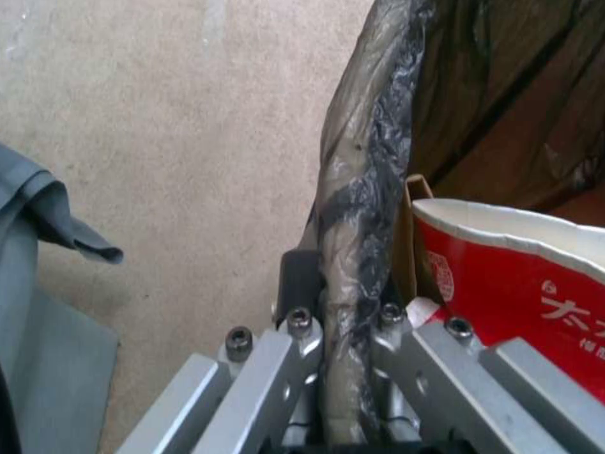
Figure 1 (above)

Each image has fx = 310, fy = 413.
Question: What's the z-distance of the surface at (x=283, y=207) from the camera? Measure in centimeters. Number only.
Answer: 53.9

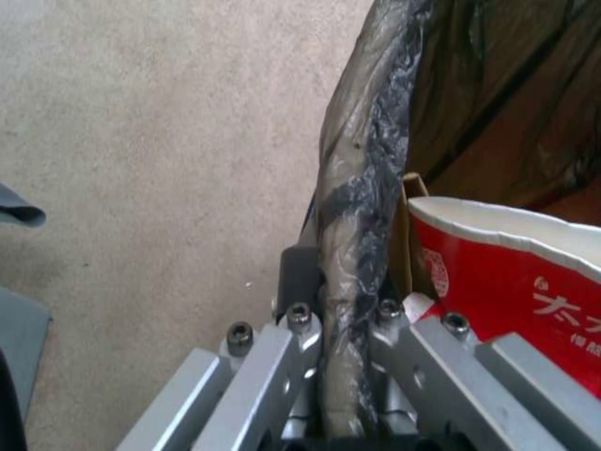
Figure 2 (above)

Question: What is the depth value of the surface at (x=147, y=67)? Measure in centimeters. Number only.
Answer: 51.9

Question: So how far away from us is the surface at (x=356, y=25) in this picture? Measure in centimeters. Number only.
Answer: 61.9

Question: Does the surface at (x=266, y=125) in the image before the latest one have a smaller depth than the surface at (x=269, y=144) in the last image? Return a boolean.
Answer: false

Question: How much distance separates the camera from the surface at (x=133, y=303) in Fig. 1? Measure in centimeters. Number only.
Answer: 46.2

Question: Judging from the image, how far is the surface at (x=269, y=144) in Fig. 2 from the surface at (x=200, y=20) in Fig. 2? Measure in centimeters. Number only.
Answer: 23.7

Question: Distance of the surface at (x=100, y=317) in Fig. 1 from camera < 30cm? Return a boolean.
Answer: false

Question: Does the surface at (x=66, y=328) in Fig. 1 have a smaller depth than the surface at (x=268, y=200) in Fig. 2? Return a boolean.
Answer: true

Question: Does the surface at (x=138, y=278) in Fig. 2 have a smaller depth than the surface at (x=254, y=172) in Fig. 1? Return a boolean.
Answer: true

